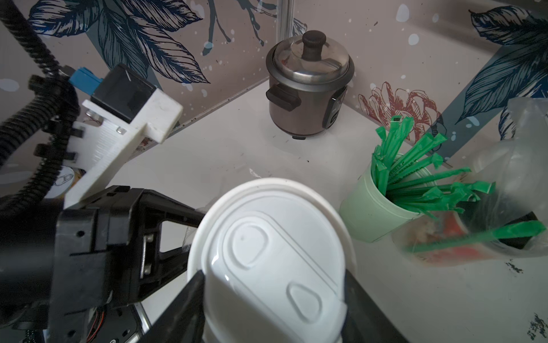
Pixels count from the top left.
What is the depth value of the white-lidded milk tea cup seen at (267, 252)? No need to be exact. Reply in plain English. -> It's 4 in away.
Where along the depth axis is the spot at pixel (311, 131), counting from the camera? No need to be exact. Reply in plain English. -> The camera is 20 in from the spot at pixel (311, 131).
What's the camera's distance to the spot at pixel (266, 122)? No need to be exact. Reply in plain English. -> Maybe 23 in.
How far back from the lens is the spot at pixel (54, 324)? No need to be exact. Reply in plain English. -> Its depth is about 4 in.
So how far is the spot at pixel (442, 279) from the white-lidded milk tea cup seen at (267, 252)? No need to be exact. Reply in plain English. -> My estimate is 18 in.
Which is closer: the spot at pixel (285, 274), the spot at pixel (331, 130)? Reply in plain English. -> The nearer one is the spot at pixel (285, 274).
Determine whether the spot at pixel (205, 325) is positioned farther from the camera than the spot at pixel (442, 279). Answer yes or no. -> No.
